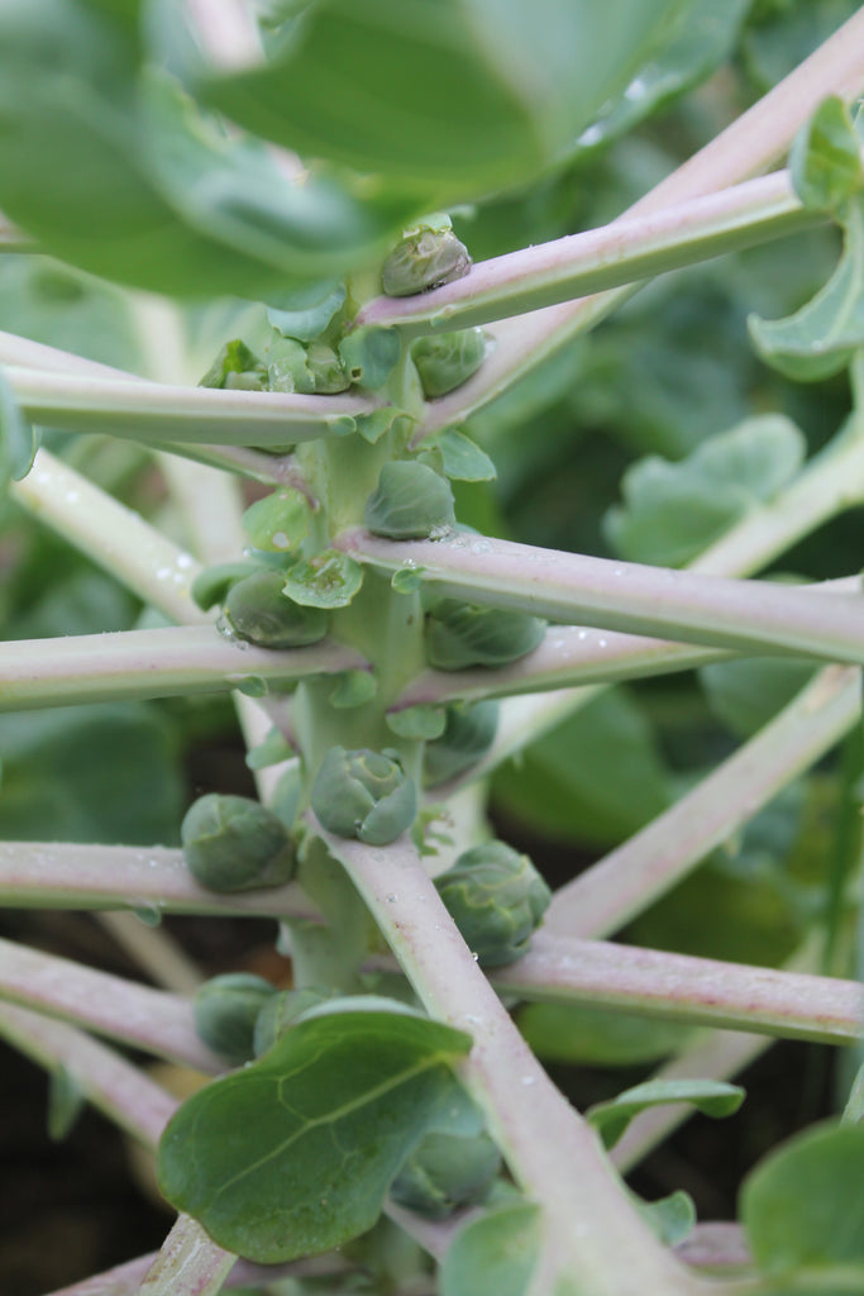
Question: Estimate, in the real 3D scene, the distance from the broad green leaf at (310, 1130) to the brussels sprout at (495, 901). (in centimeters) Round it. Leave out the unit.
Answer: 8

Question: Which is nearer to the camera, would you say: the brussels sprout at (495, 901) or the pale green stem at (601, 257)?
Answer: pale green stem

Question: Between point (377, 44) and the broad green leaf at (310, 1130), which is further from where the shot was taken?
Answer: broad green leaf at (310, 1130)

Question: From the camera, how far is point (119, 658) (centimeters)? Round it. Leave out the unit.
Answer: 40

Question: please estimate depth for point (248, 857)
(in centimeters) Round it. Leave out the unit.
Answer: 46

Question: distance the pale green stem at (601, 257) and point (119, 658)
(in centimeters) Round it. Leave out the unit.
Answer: 12

